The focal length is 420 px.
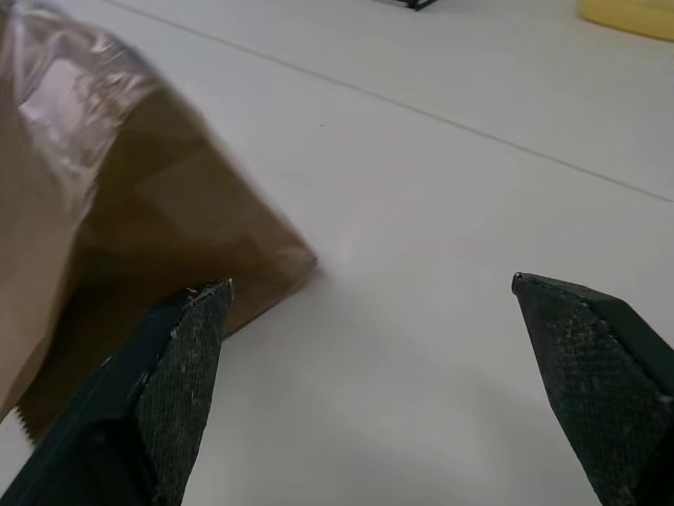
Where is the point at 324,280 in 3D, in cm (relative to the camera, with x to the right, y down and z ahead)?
(-0.2, 1.4, 18.8)

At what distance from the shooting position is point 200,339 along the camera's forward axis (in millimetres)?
82

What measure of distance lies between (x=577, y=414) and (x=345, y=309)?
107 millimetres

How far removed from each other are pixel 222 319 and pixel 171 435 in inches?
1.37

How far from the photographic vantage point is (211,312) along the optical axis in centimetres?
9.1

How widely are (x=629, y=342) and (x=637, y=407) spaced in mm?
10

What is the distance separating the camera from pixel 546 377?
0.088m

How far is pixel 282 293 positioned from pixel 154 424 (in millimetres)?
119

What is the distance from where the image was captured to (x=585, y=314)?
75 millimetres

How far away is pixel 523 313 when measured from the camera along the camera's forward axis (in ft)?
0.332

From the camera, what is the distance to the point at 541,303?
92mm

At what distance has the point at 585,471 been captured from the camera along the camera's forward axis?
0.074 meters

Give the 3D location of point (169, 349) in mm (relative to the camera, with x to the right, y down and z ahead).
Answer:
(-26, 16, 67)

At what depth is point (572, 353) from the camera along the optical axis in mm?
79
